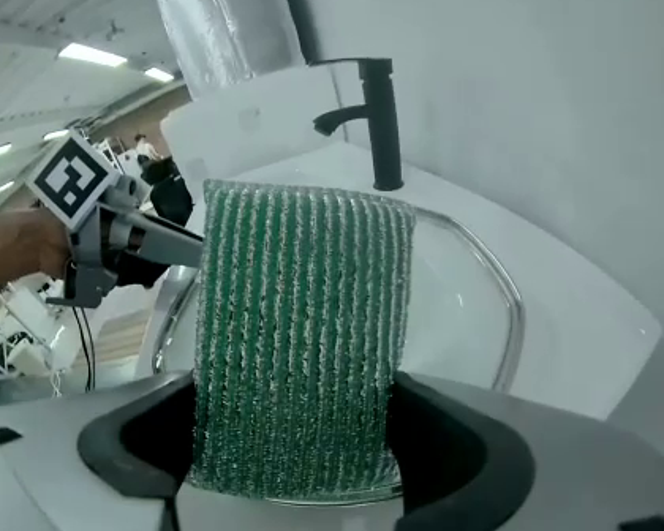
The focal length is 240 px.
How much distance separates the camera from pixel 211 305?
0.083 m

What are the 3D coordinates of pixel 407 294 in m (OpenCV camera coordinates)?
(0.033, 0.013, 0.103)

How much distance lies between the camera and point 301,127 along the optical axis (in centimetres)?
61.0

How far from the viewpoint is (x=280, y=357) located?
0.287 feet

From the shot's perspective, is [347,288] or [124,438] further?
[347,288]

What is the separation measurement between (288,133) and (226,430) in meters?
0.693

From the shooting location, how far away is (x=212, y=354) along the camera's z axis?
0.269 feet

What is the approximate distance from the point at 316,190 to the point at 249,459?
118 mm

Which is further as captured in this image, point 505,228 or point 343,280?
point 505,228

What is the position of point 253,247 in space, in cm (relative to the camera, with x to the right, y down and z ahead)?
(-3.0, -0.7, 8.8)

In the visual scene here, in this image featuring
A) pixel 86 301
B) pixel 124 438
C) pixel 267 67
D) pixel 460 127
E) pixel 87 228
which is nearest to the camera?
pixel 124 438

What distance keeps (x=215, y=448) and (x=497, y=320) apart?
0.193 m

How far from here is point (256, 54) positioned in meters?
0.512

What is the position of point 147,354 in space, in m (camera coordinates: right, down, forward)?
(-0.168, 0.087, 0.176)

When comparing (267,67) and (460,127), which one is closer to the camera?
(460,127)

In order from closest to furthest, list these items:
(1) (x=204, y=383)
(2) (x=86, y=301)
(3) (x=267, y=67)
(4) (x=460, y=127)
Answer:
(1) (x=204, y=383)
(2) (x=86, y=301)
(4) (x=460, y=127)
(3) (x=267, y=67)

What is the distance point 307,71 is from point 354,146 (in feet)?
0.873

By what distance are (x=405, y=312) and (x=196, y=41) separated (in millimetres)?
824

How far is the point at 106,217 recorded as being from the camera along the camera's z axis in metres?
0.150

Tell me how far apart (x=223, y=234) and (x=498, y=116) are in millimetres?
311

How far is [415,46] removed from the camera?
0.914 feet

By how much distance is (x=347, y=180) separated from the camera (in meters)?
0.412

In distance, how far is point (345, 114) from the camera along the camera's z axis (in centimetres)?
26.8
